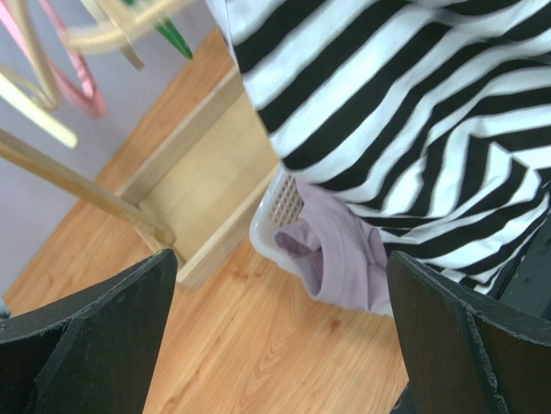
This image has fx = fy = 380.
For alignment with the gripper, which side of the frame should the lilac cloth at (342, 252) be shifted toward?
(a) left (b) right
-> (a)
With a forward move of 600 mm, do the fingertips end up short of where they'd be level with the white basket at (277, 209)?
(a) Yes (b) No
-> (b)
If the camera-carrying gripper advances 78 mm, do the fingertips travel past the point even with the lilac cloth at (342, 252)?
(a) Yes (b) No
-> (b)
